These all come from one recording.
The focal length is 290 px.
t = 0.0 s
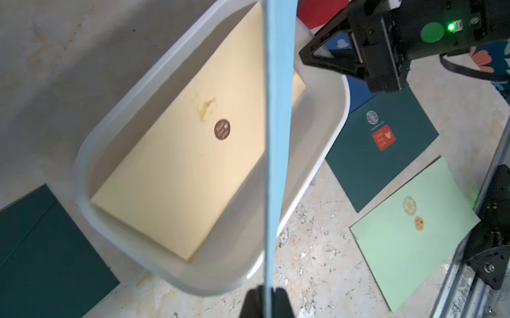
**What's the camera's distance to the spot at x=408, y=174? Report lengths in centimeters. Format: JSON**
{"value_cm": 42.9}

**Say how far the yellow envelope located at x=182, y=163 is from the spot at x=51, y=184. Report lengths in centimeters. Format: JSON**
{"value_cm": 13.4}

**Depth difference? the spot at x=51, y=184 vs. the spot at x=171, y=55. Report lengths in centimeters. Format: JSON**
{"value_cm": 5.2}

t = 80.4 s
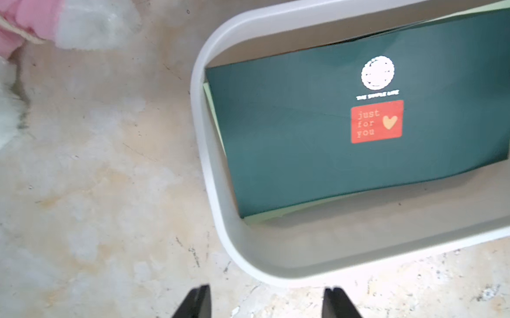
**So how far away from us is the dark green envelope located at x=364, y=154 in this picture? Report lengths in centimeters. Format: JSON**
{"value_cm": 20.8}

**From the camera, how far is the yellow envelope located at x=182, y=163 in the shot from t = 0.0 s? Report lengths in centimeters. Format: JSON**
{"value_cm": 25.0}

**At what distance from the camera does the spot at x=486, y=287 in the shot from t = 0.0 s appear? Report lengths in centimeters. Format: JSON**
{"value_cm": 42.7}

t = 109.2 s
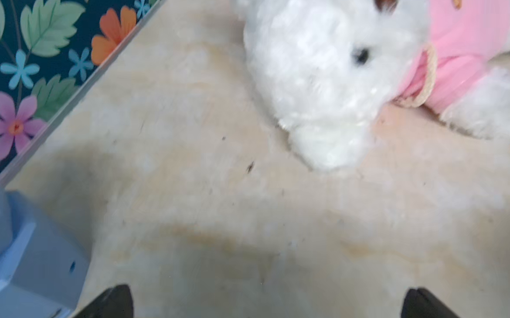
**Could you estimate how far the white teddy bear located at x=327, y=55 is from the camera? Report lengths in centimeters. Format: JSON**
{"value_cm": 16.7}

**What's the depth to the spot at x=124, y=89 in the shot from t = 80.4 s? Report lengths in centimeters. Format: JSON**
{"value_cm": 24.7}

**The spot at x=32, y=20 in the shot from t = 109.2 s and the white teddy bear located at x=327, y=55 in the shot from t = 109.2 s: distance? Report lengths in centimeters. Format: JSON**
{"value_cm": 27.4}

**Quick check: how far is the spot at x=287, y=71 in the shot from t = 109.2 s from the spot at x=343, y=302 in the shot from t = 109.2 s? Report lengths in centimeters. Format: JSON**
{"value_cm": 12.8}

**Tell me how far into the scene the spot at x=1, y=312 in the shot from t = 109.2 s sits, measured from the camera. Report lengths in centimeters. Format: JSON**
{"value_cm": 13.2}

